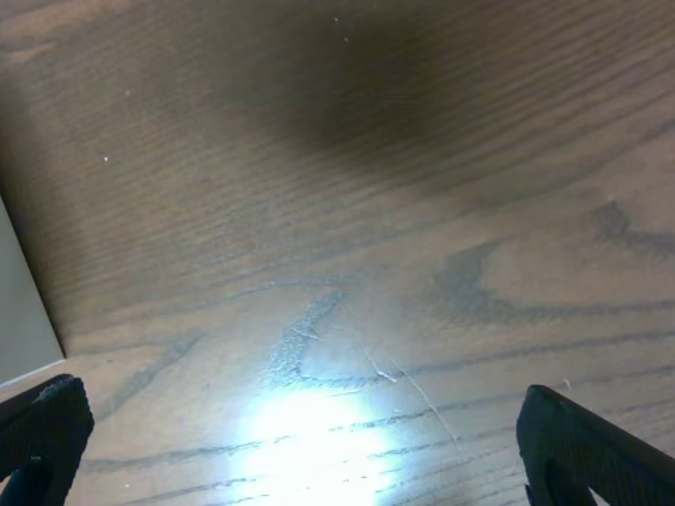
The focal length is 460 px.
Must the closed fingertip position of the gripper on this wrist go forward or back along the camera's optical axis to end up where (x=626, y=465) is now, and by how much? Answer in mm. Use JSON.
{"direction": "back", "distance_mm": 26}

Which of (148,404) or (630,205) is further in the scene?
(148,404)

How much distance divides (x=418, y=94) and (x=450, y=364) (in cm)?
13.4

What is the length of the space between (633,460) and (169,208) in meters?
0.222

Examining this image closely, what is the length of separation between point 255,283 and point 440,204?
10.2 centimetres

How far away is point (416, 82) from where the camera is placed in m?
0.227

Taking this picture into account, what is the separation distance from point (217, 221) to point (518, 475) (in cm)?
19.8

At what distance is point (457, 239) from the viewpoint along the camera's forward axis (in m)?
0.229

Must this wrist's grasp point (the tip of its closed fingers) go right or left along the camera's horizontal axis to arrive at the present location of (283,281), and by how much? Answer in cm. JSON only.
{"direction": "left", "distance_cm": 2.0}

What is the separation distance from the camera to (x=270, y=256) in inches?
9.29

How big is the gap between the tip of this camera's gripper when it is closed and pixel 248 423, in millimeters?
162

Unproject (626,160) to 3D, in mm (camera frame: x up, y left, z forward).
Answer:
(43, -133, 222)

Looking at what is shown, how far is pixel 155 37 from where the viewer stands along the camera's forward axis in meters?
0.235

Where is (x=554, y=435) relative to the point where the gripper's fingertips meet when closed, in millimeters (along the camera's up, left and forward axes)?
(2, -48, -9)

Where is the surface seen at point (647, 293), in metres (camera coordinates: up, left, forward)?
(-0.019, -0.143, 0.224)

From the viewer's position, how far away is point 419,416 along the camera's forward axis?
9.22 inches

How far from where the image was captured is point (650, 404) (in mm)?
226

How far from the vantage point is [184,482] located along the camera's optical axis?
0.245 metres

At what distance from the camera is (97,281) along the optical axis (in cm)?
24.3

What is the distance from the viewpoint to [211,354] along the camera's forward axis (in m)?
0.241

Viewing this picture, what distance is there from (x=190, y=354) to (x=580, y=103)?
0.757 ft

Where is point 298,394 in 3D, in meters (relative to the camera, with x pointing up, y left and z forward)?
(-0.074, 0.021, 0.238)

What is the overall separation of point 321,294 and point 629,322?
5.73 inches
